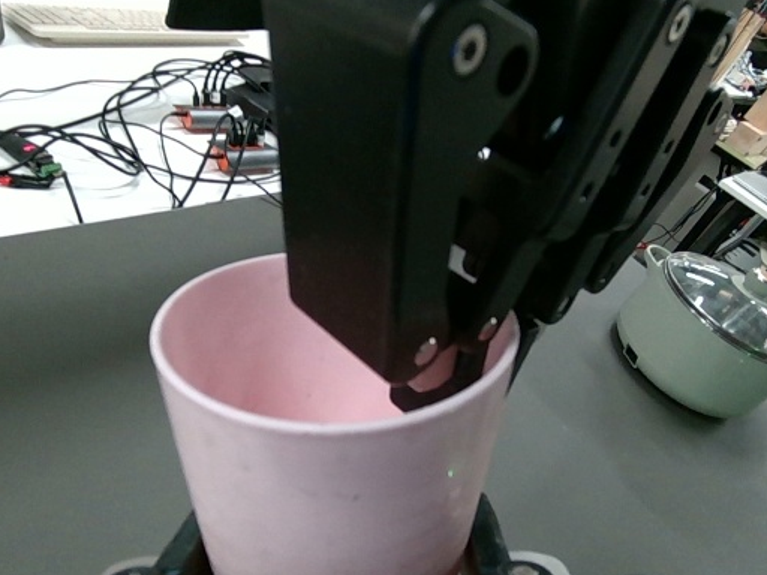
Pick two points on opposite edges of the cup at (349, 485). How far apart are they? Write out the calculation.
True span ≈ 5.8 cm
Edge pixels: (176, 438), (470, 519)
Span in the image = √((470 − 176)² + (519 − 438)²) = 305 px
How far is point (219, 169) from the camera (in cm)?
85.1
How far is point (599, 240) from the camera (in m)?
0.127
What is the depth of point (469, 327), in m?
0.111
